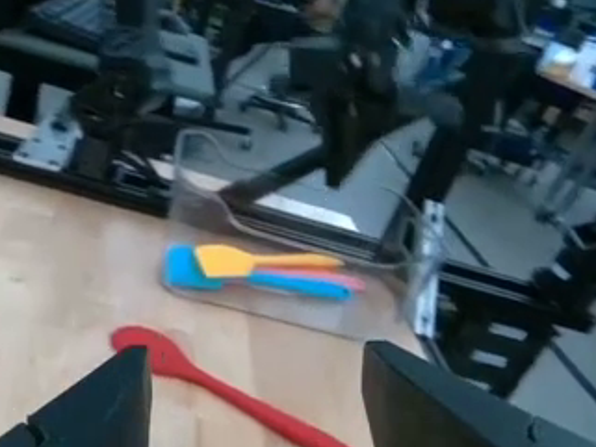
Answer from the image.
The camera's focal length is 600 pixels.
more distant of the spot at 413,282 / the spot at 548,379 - The spot at 548,379.
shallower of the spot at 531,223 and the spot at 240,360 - The spot at 240,360.
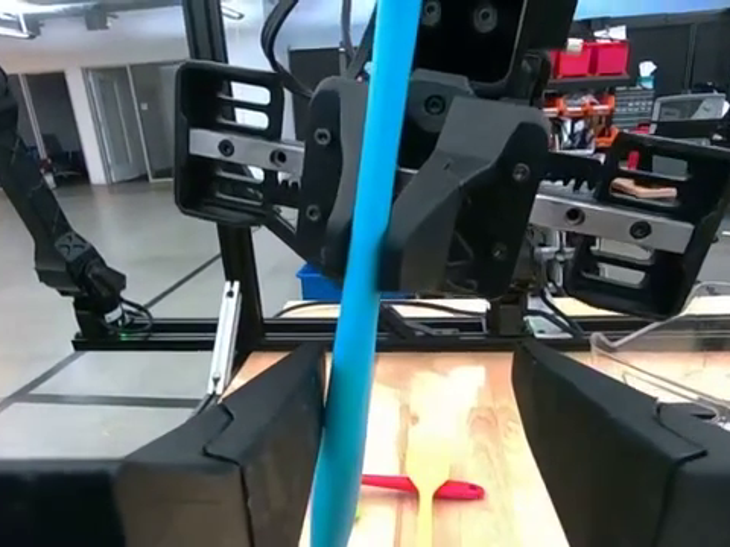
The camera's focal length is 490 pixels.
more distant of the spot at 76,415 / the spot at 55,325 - The spot at 55,325.
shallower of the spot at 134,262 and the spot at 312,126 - The spot at 312,126.
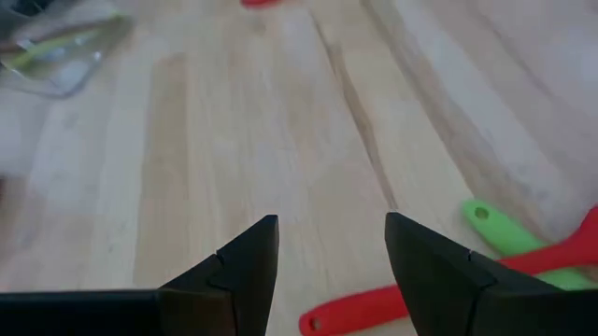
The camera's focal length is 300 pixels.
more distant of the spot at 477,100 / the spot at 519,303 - The spot at 477,100.
